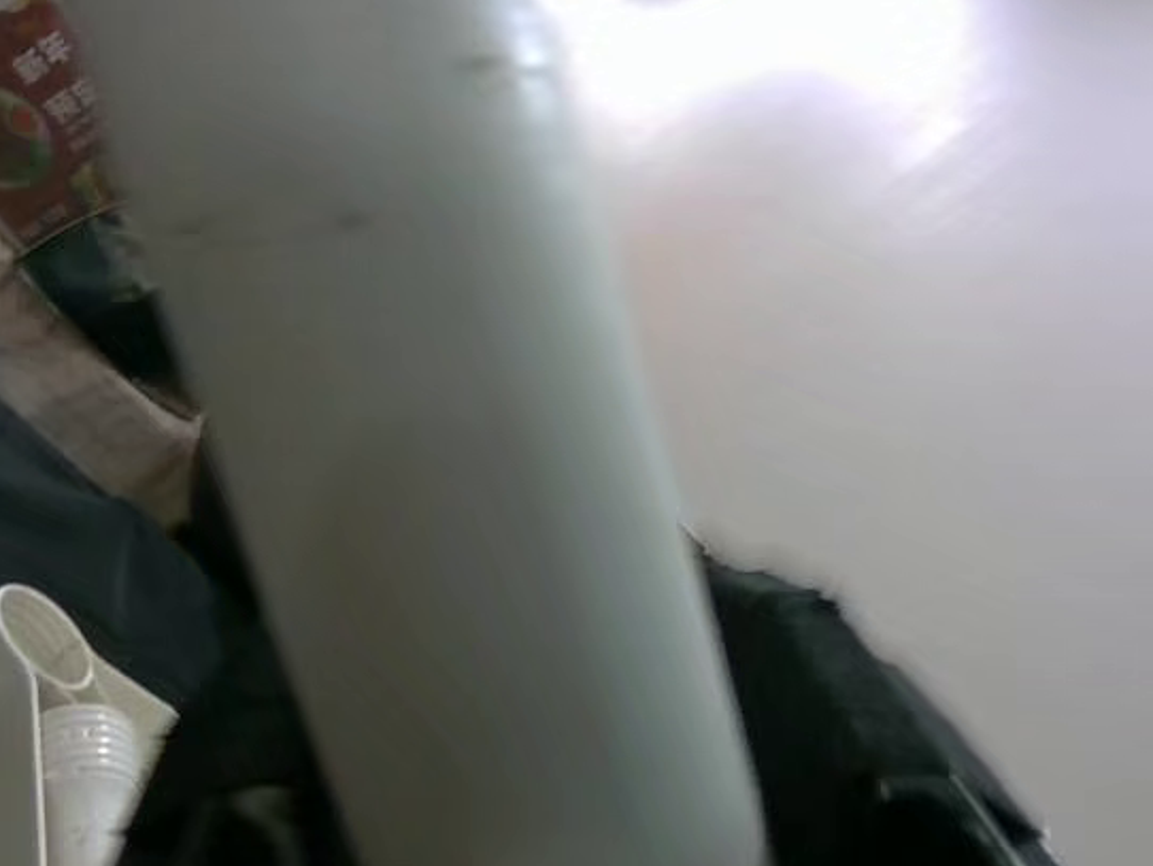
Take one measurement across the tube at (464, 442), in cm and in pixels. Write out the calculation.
Actual size ≈ 3.0 cm
Endpoints: (234, 518), (637, 387)
Size in pixels = √((637 − 234)² + (518 − 387)²) = 424 px
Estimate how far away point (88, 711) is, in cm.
35.9
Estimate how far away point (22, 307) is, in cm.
85.8
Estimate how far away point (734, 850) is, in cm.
6.0
